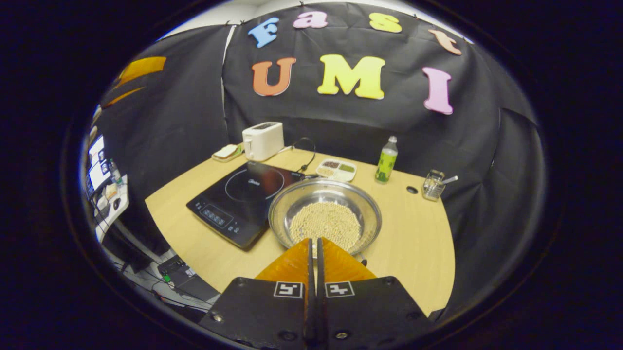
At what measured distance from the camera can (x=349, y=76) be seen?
0.639m

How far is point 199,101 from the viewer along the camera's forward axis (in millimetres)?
679

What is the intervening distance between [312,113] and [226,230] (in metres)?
0.779

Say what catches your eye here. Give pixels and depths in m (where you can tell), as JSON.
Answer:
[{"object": "small clear glass cup", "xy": [431, 185]}, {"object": "green plastic bottle", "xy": [386, 166], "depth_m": 0.551}, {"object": "white boxy toaster", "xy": [263, 140], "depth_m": 0.662}]

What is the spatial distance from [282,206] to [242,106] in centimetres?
91.6

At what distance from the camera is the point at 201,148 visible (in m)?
0.843

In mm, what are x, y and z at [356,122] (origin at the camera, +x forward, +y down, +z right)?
(765, -344, 228)

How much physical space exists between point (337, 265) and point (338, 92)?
86.5cm

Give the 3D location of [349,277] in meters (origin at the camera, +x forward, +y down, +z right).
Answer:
(0.079, 0.072, 0.023)

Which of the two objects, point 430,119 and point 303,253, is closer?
point 303,253

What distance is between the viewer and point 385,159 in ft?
1.773

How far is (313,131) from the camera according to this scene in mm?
874

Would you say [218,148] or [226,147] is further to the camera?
[218,148]

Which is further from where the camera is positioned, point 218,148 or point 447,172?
point 218,148

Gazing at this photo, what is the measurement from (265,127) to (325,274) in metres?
0.798

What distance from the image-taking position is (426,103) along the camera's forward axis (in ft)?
1.791

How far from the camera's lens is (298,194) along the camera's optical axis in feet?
1.448

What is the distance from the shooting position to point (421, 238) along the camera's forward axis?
0.349 m
